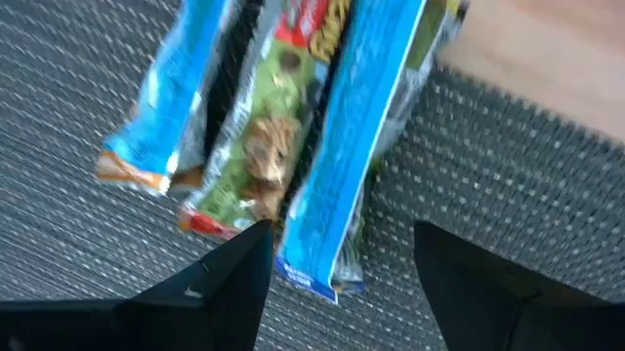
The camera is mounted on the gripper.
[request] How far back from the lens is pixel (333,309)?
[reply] Around 15.3cm
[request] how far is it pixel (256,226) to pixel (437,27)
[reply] Around 8.4cm
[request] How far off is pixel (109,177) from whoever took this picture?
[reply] Around 12.1cm
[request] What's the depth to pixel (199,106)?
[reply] Around 11.2cm
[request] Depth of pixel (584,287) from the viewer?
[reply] Around 13.5cm
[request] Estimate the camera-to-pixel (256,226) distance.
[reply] Around 10.0cm
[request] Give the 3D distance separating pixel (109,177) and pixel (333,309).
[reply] Around 11.3cm
